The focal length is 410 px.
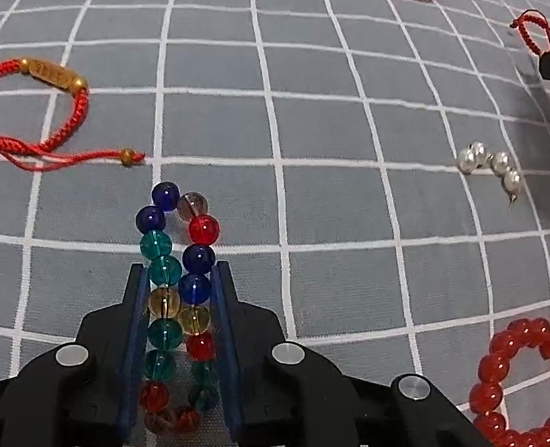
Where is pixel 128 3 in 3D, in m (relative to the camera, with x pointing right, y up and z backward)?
(-0.079, 0.126, -0.201)

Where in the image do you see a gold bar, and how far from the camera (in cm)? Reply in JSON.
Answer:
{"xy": [52, 74], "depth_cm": 16.1}

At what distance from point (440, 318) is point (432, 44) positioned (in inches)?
6.81

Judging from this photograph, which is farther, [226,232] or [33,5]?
[33,5]

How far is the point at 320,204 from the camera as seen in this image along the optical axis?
168mm

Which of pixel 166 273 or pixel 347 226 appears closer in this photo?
pixel 166 273

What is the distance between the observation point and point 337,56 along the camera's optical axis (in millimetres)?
209

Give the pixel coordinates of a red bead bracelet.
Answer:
[528,398]

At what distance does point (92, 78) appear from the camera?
16.9cm

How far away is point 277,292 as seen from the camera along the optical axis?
14.9cm

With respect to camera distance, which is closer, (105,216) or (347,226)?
(105,216)

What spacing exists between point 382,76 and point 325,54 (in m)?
0.034

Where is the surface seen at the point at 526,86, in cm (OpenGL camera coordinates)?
(18.6, 8.8, -24.4)

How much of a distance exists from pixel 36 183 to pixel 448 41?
26.0 centimetres

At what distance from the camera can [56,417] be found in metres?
0.057

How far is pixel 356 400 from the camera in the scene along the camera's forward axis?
2.84 inches

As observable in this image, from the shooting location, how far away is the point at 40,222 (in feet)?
0.455

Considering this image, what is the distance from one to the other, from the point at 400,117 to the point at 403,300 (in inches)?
3.62

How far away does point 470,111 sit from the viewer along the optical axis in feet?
0.706

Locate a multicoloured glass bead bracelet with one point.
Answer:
(178, 251)
